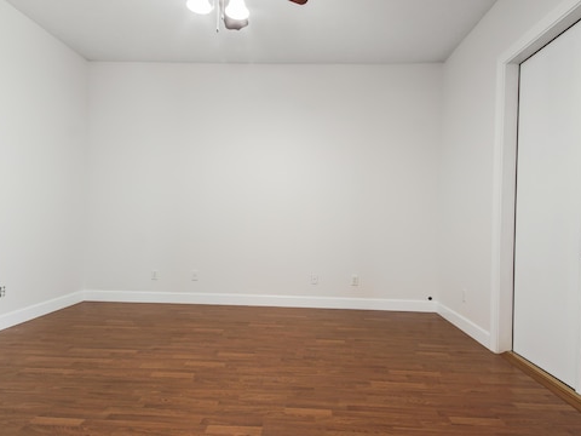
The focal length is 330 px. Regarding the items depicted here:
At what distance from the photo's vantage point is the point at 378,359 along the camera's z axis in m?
2.62

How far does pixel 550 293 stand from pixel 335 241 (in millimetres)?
2276

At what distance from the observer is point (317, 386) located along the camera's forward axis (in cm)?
216

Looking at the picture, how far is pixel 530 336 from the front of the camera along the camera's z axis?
251cm

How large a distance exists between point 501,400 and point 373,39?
343cm

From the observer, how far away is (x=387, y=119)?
413 cm

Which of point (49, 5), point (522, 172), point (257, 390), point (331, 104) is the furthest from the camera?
point (331, 104)

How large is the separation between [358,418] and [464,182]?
2.62m

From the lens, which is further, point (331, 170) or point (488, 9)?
point (331, 170)

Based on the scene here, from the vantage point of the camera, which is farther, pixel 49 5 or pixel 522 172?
pixel 49 5

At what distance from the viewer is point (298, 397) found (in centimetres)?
202

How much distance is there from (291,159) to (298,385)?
275cm

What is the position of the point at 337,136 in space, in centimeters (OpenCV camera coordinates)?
(59, -103, 418)

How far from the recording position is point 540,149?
2.44 meters

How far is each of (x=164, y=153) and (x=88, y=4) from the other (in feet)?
5.49

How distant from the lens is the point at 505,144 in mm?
2755

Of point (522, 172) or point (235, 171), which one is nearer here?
point (522, 172)

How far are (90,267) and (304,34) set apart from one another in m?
3.84

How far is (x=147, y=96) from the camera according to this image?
4.31 m

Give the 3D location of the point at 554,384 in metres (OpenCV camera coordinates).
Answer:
(1.73, 1.09, 2.14)

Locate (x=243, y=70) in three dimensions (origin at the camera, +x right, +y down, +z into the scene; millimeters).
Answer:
(-590, -1874, 4243)

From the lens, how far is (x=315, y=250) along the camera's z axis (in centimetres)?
420

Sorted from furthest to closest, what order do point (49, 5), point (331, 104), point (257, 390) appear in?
point (331, 104) > point (49, 5) > point (257, 390)
